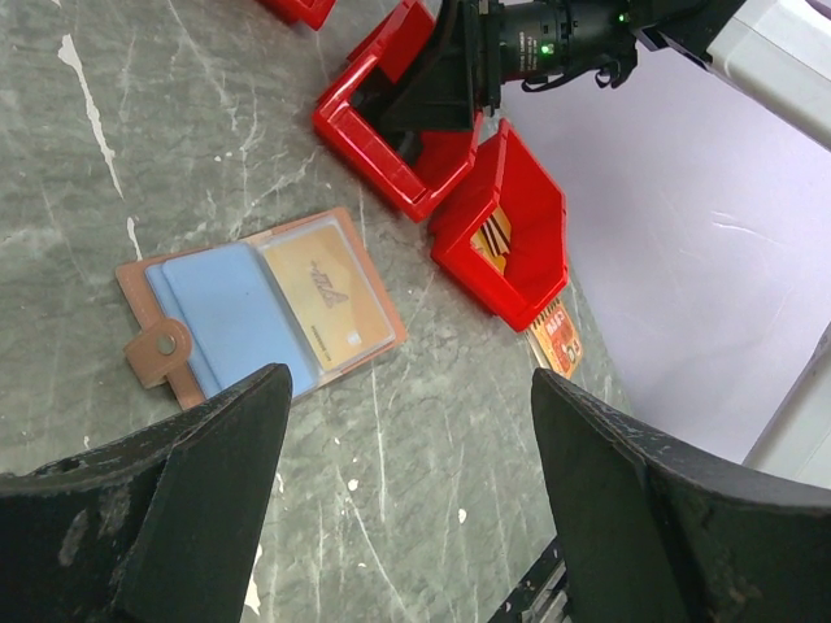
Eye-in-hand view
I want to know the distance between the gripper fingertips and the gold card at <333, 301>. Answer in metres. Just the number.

0.180

